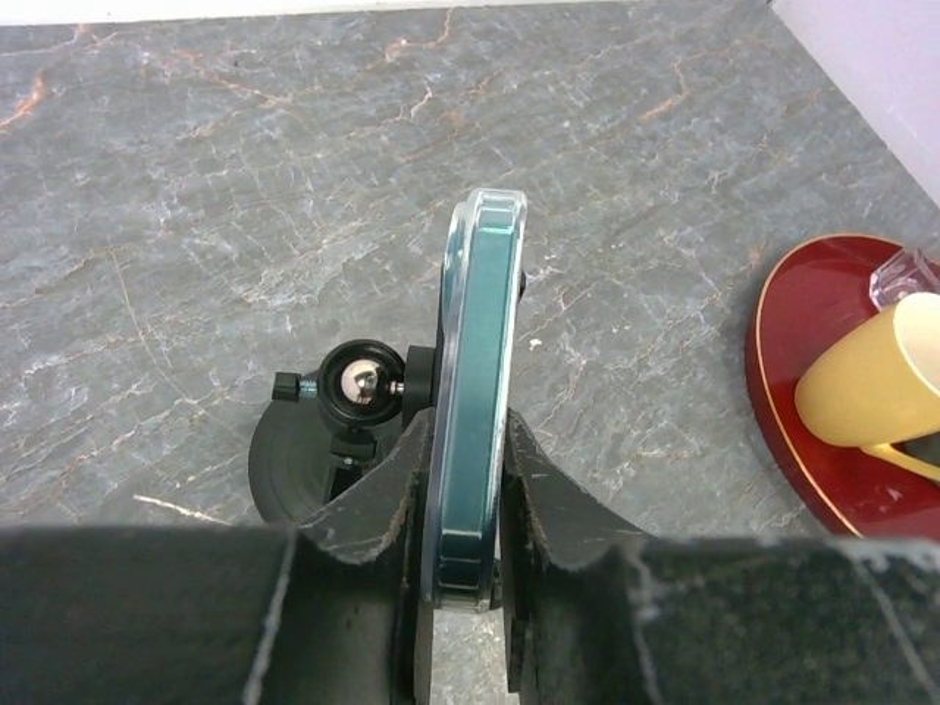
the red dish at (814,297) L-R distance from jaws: right 11.2 inches
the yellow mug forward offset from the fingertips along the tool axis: 5.1 inches
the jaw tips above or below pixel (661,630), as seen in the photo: above
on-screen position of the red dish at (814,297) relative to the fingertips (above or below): above
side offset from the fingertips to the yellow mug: right 9.8 inches
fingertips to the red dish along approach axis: 10.3 inches
